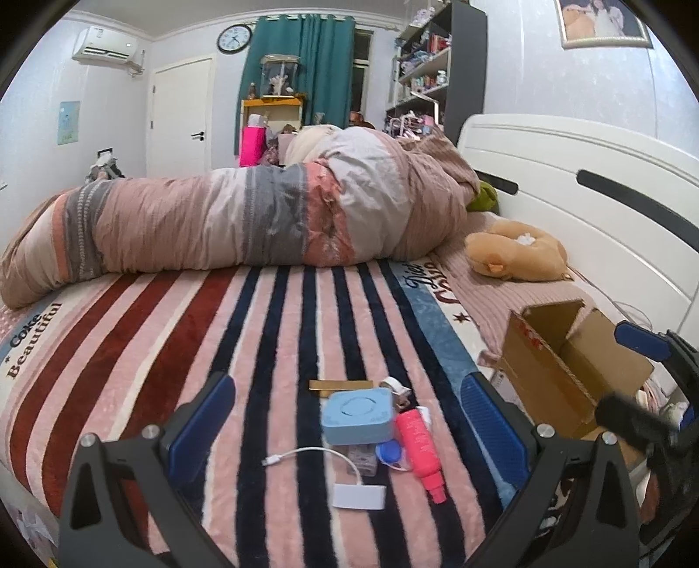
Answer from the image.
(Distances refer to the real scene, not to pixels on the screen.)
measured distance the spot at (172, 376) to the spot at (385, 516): 346 mm
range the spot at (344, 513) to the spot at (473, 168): 1442 mm
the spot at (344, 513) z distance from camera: 210 mm
